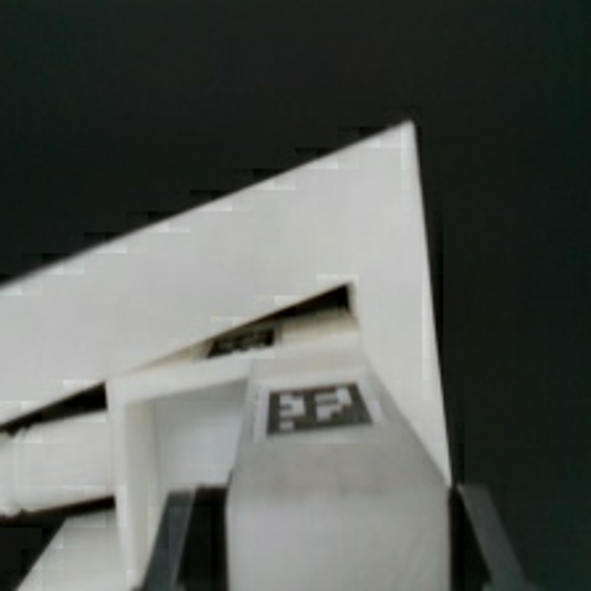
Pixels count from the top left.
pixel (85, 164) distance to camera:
140 mm
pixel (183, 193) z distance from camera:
141 mm
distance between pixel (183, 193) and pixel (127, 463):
52 mm
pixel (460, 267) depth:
144 mm
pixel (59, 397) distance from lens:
118 mm
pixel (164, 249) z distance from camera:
114 mm
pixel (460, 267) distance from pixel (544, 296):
30 mm
